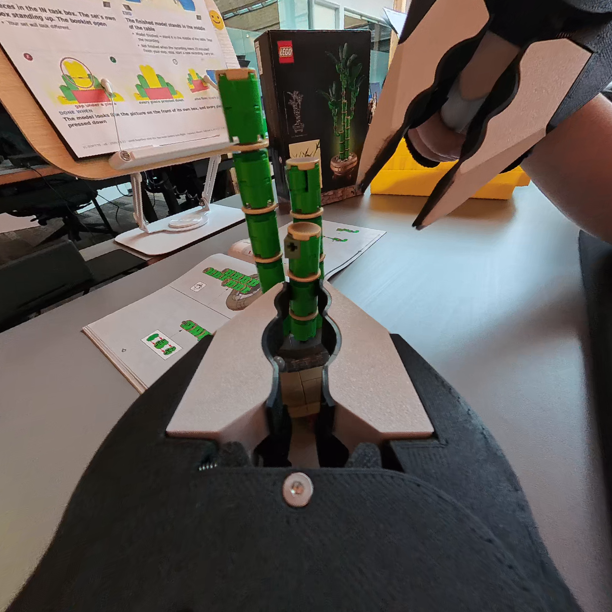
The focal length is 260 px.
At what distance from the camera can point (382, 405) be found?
0.070 meters

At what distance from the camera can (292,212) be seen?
134 mm

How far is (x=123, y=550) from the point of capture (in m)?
0.043

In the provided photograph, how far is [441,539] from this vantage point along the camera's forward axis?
44mm

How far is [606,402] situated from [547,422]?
0.136 ft

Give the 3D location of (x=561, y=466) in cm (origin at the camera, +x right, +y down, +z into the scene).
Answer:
(14.7, 9.2, 15.0)

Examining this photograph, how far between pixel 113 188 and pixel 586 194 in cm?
412.6

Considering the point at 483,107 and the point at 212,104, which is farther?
the point at 212,104

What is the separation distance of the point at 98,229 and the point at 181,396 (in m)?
2.986

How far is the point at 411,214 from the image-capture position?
1.577 ft

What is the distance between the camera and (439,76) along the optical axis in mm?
124

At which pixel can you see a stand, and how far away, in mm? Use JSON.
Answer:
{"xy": [176, 155], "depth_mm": 381}

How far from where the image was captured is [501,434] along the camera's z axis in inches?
6.54

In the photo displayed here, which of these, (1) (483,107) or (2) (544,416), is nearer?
(1) (483,107)

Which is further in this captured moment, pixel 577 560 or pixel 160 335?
pixel 160 335

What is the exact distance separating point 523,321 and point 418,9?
24.7 cm

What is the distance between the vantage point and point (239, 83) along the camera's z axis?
0.097 meters

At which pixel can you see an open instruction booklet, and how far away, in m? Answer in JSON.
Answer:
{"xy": [156, 326], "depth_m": 0.277}

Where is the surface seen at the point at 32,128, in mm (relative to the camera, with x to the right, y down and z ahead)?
(-298, -193, 285)

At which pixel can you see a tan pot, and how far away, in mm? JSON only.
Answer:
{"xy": [302, 390], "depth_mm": 145}
